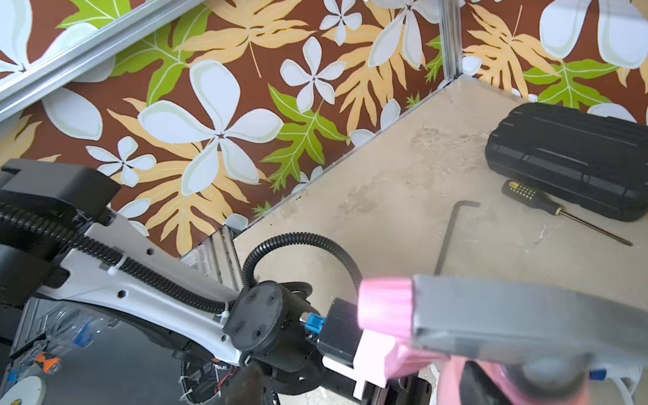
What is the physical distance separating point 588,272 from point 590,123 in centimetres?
23.0

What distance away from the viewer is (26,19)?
18.05 inches

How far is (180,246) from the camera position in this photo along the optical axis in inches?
29.83

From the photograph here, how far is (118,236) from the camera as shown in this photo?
25.0cm

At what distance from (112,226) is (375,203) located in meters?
0.462

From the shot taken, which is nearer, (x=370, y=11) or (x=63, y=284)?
(x=63, y=284)

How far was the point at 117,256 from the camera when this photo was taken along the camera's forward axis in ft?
0.791

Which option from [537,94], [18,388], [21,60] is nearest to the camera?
[21,60]

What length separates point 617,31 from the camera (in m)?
0.419

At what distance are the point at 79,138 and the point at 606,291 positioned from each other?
84.9 cm

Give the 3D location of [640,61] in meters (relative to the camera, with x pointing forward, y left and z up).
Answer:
(0.410, -0.498, 0.207)

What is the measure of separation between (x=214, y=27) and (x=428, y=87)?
1.826 ft

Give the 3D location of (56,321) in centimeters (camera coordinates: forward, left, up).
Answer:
(79.0, 63.7, -27.0)

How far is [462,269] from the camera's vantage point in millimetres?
461

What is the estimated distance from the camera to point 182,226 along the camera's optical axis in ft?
2.394

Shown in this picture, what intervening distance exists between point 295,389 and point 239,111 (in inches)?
20.57

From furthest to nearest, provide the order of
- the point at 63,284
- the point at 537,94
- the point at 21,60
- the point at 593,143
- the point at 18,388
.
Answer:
the point at 18,388 > the point at 537,94 > the point at 21,60 > the point at 593,143 > the point at 63,284

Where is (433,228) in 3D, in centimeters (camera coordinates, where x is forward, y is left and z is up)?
(52.6, -20.6, -4.5)

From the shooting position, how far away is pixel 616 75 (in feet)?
1.474

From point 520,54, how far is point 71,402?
1.133 meters

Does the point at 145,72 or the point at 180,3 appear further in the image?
the point at 145,72

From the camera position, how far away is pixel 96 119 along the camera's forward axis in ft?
1.814

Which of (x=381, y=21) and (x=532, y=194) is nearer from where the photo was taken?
(x=532, y=194)
